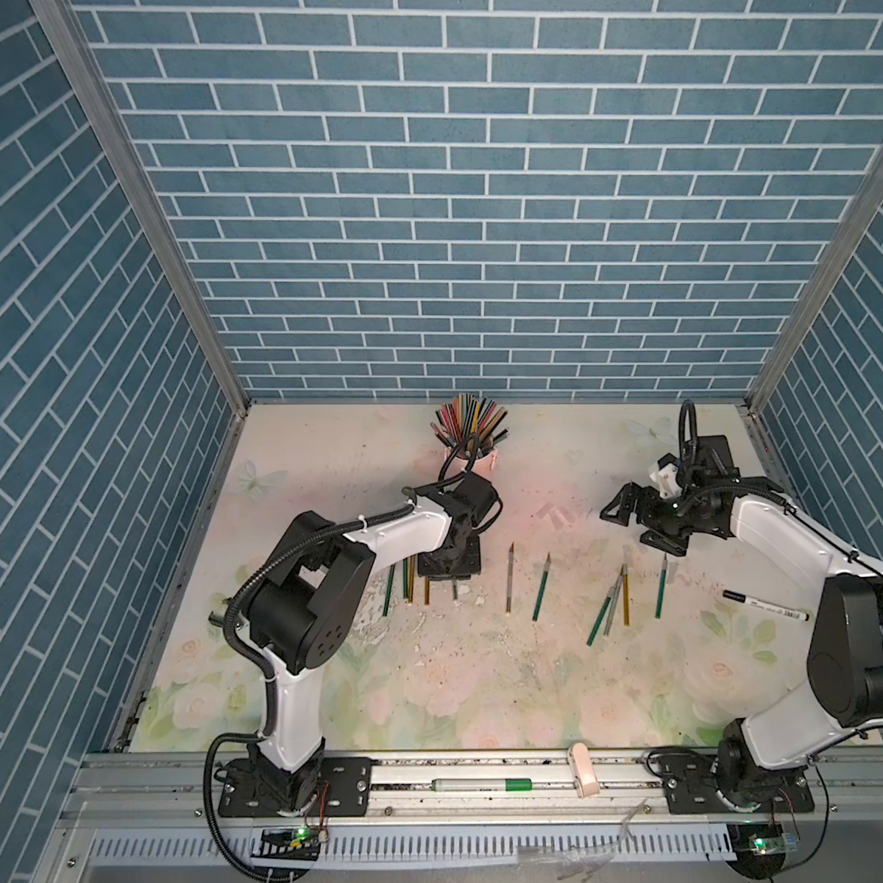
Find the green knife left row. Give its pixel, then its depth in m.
(548, 560), 0.983 m
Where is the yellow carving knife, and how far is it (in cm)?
(628, 578), 95.7 cm
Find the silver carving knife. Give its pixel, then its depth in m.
(610, 615), 0.916 m
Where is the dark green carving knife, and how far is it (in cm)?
(600, 615), 91.5 cm
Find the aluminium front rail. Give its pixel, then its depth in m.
(440, 814), 0.739 m
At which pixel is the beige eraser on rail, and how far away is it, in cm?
(589, 784), 74.1 cm
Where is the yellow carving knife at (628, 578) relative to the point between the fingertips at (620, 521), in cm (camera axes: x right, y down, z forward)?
2.3, 10.6, 3.6
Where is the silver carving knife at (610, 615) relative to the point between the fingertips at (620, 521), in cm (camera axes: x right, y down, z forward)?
-1.9, 15.9, -0.5
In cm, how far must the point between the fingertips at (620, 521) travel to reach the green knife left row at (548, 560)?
15.2
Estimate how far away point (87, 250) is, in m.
0.789
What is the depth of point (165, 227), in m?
0.931
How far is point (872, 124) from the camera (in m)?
0.831
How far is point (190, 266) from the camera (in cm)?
100.8
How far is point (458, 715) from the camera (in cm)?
81.4
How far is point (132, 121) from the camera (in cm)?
82.0
